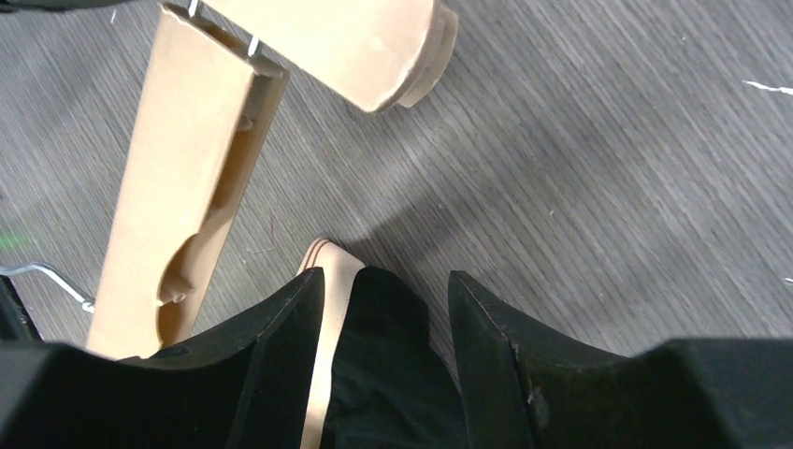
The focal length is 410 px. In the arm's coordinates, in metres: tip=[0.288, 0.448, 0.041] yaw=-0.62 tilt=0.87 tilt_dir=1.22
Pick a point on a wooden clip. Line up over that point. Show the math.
Wooden clip: at (213, 89)
Where the gripper would land: (402, 268)
Error right in the image: about -0.010 m
Error up in the image: about 0.049 m
Image right, in the arm's axes = (cos(yaw), sin(yaw)) = (cos(-0.62), sin(-0.62)) = (0.814, -0.581)
Image up, in the arm's axes = (-sin(yaw), cos(yaw)) = (0.581, 0.814)
Move = error right * image right + error up * image up = -0.010 * (0.814, -0.581) + 0.049 * (0.581, 0.814) = (0.020, 0.046) m
Target = tip + move = (0.288, 0.448) + (0.020, 0.046) = (0.308, 0.494) m
Length of the move = sqrt(0.020^2 + 0.046^2) = 0.050 m
Already lined up (within 0.02 m)? 0.050 >= 0.02, so no
